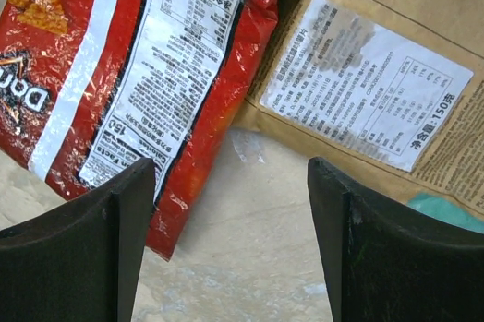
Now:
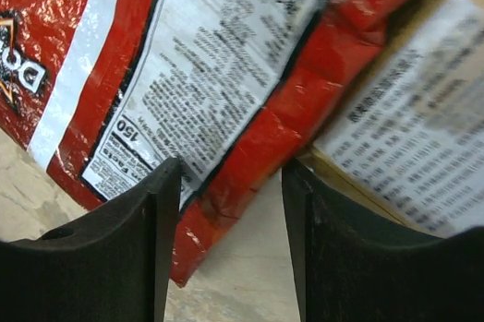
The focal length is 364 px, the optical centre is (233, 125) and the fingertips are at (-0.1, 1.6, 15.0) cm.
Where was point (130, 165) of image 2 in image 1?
[120, 155]
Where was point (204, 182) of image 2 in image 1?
[181, 146]
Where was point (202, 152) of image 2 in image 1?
[178, 124]
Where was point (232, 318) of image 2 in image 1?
[214, 288]
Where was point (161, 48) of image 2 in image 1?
[142, 57]
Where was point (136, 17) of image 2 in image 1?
[123, 39]
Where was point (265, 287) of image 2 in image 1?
[237, 246]
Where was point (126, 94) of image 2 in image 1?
[115, 99]
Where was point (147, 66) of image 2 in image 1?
[132, 74]
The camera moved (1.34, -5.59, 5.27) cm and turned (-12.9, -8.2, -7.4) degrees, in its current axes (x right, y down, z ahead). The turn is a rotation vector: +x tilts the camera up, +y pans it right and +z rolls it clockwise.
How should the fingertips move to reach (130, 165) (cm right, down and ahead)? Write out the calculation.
In image 1: (120, 155)
Lens distortion: small
With the camera's turn undone = (120, 155) rotated by (12.9, 8.2, 7.4) degrees = (177, 62)
Disparity in y = 62 - 165 = -103 px
Pixels from centre = 62 - 125 = -63 px
Depth = (focal length · move down - pixels from centre · move ahead) / disparity = (364 · (-5.59) - (-63) · 5.27) / (-103) = (-2034.76 - (-332.01)) / (-103) = -1702.75 / (-103) = 16.5 cm
Right of the camera = (x - centre x) · depth / focal length = (130 - 233) · 16.5 / 364 = -4.7 cm
Down from the camera = (y - centre y) · depth / focal length = (165 - 125) · 16.5 / 364 = 1.8 cm
From the fingertips = (right, down, depth) - fingertips = (-4.7, 1.8, 16.5) - (-0.1, 1.6, 15.0) = (-4.6, 0.2, 1.5) cm
Would the fingertips close on that exact spot? maybe
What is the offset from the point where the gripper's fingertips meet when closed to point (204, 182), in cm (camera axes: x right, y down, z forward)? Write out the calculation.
In image 1: (181, 146)
Lens distortion: small
With the camera's turn undone = (181, 146) rotated by (12.9, 8.2, 7.4) degrees = (236, 60)
Disparity in y = 60 - 182 = -122 px
Pixels from centre = 60 - 125 = -65 px
Depth = (focal length · move down - pixels from centre · move ahead) / disparity = (364 · (-5.59) - (-65) · 5.27) / (-122) = (-2034.76 - (-342.55)) / (-122) = -1692.21 / (-122) = 13.9 cm
Right of the camera = (x - centre x) · depth / focal length = (204 - 233) · 13.9 / 364 = -1.1 cm
Down from the camera = (y - centre y) · depth / focal length = (182 - 125) · 13.9 / 364 = 2.2 cm
From the fingertips = (right, down, depth) - fingertips = (-1.1, 2.2, 13.9) - (-0.1, 1.6, 15.0) = (-1.0, 0.6, -1.1) cm
Would the fingertips close on that exact spot? yes
